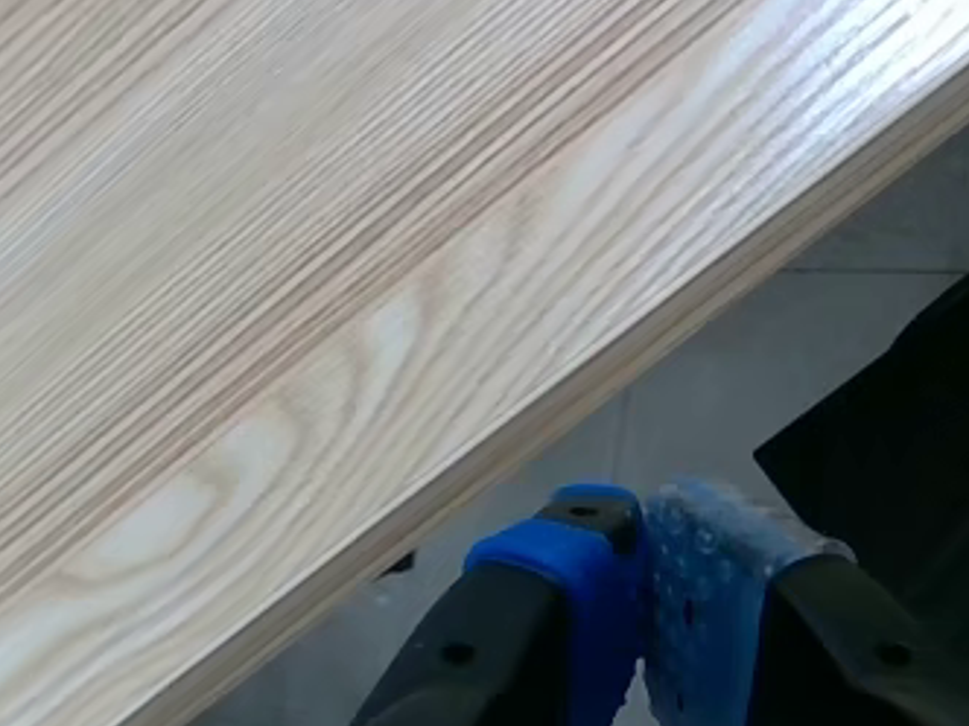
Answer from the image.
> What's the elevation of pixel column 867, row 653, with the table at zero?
8.2 cm
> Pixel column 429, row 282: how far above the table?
0.0 cm
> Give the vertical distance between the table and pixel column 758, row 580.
7.5 cm
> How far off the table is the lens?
17.3 cm
